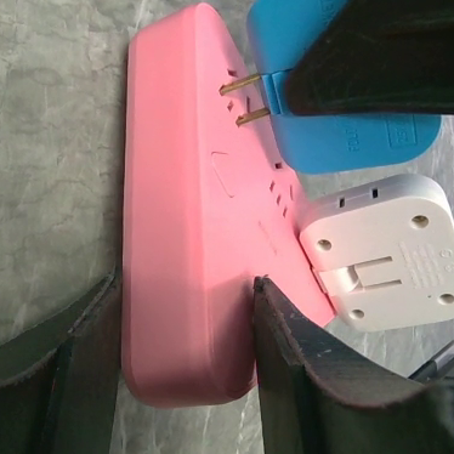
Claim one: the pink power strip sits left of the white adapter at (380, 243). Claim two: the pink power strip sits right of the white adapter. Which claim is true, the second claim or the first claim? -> the first claim
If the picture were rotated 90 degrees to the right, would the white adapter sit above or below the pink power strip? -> below
